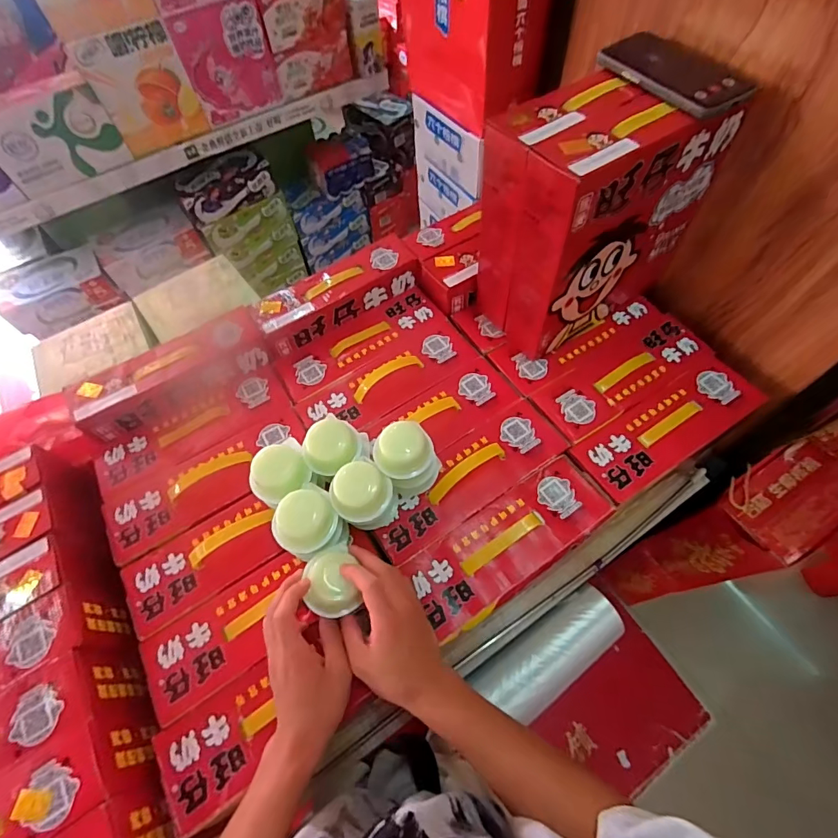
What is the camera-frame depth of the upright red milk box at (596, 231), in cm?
58.0
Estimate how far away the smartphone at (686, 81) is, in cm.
47.6
